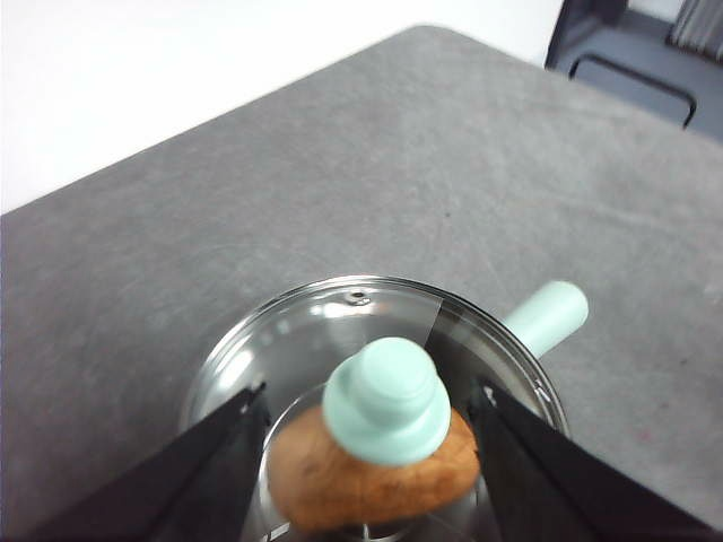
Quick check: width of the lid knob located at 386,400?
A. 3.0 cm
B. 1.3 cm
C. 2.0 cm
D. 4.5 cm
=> D
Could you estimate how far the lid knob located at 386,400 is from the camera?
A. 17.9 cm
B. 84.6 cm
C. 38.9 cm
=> A
